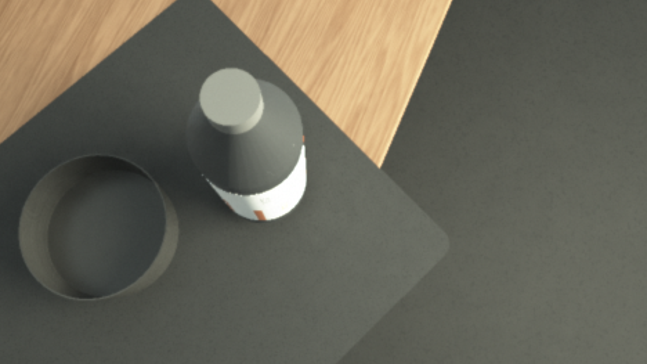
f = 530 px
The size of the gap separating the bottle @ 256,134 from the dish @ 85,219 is 3.8 cm.
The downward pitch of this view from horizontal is 76°.
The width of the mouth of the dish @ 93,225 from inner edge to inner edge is 10.5 cm.
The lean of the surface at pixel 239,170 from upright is 31°.
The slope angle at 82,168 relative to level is 87°.
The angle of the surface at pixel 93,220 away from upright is 90°.
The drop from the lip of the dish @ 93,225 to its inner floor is 3.6 cm.
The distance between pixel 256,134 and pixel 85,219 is 21.0 cm.
